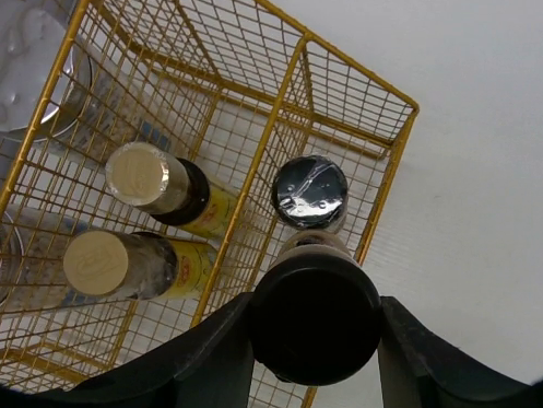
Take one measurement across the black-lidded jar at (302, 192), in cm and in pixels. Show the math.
True span ≈ 4.0 cm
Edges: (272, 190), (347, 195)
Span in pixels = √((347 - 272)² + (195 - 190)²) = 75 px
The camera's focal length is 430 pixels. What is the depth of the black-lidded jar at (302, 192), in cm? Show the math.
Distance = focal length × true span / span in pixels = 430 × 4.0 / 75 = 22.9 cm
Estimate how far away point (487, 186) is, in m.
0.375
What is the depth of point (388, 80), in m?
0.378
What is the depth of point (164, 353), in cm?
9.1
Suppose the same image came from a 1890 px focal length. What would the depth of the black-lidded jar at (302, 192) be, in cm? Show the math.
Distance = focal length × true span / span in pixels = 1890 × 4.0 / 75 = 100.8 cm
